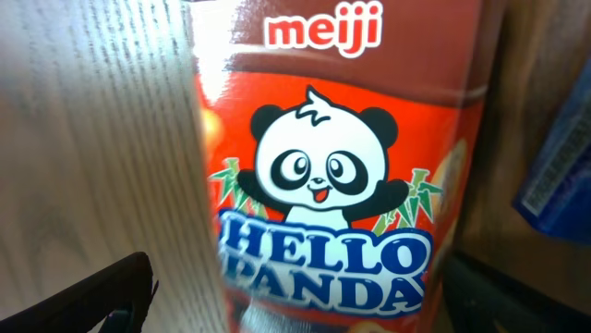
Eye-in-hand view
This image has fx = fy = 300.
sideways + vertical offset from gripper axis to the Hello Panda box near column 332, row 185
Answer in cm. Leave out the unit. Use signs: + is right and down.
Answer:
[+1.0, -3.7]
